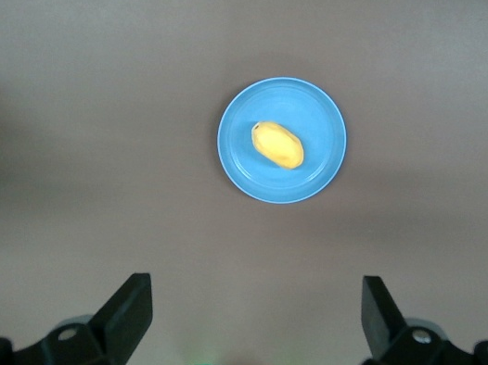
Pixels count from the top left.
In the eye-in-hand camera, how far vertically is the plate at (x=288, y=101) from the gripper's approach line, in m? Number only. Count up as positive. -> 0.094
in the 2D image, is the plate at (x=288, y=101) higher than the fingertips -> yep
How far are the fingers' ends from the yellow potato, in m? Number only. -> 0.360
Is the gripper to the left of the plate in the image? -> yep
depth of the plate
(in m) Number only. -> 0.557
